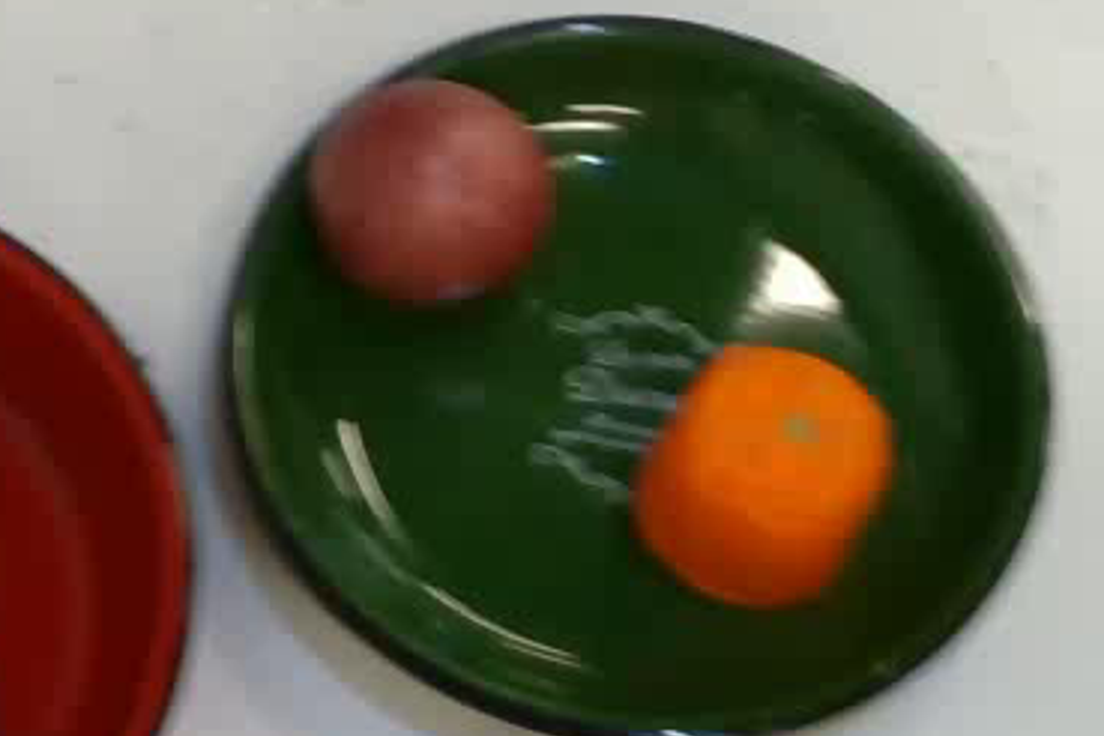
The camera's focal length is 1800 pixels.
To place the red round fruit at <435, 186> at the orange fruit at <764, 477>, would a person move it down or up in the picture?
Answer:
Down.
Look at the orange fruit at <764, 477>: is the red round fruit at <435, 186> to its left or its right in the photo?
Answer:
Left.
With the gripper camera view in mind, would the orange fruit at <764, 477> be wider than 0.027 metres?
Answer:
Yes.
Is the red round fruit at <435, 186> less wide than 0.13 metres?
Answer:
Yes.
